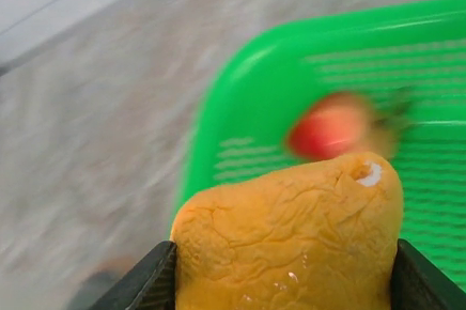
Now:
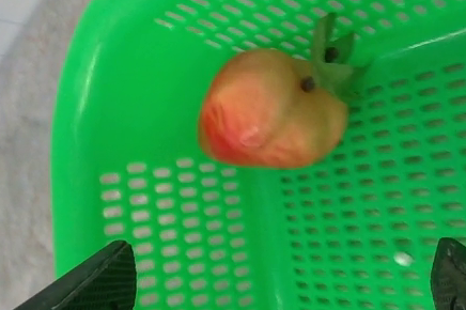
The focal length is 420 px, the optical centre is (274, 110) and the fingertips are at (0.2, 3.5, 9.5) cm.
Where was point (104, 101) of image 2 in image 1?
[247, 92]
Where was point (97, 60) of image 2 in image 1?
[252, 68]
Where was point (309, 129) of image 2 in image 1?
[373, 150]
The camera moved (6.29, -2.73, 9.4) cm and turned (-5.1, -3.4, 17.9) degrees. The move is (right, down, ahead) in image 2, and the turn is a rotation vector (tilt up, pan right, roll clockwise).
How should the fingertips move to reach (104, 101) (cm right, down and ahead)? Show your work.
Match in image 1: (247, 92)
Lens distortion: small
With the camera's turn undone = (247, 92) rotated by (5.1, 3.4, -17.9) degrees = (261, 60)
Disparity in x = 261 - 104 = 157 px
Pixels from centre = 261 - 274 = -13 px
Depth = (focal length * move right - pixels from centre * move ahead) / disparity = (420 * 6.29 - (-13) * 9.4) / 157 = (2641.8 - (-122.2)) / 157 = 2764 / 157 = 17.6 cm
Right of the camera = (x - centre x) * depth / focal length = (104 - 274) * 17.6 / 420 = -7.1 cm
Down from the camera = (y - centre y) * depth / focal length = (101 - 110) * 17.6 / 420 = -0.4 cm
Offset = (right, down, depth) - fingertips = (-7.1, -0.4, 17.6) - (0.2, 3.5, 9.5) = (-7.3, -3.9, 8.1) cm
Would the fingertips close on that exact spot? no
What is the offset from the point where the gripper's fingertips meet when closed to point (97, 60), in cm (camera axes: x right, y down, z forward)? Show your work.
Match in image 1: (252, 68)
Lens distortion: small
With the camera's turn undone = (252, 68) rotated by (5.1, 3.4, -17.9) degrees = (259, 36)
Disparity in x = 259 - 97 = 162 px
Pixels from centre = 259 - 274 = -15 px
Depth = (focal length * move right - pixels from centre * move ahead) / disparity = (420 * 6.29 - (-15) * 9.4) / 162 = (2641.8 - (-141)) / 162 = 2782.8 / 162 = 17.2 cm
Right of the camera = (x - centre x) * depth / focal length = (97 - 274) * 17.2 / 420 = -7.2 cm
Down from the camera = (y - centre y) * depth / focal length = (60 - 110) * 17.2 / 420 = -2.0 cm
Offset = (right, down, depth) - fingertips = (-7.2, -2.0, 17.2) - (0.2, 3.5, 9.5) = (-7.4, -5.5, 7.7) cm
Would the fingertips close on that exact spot? no
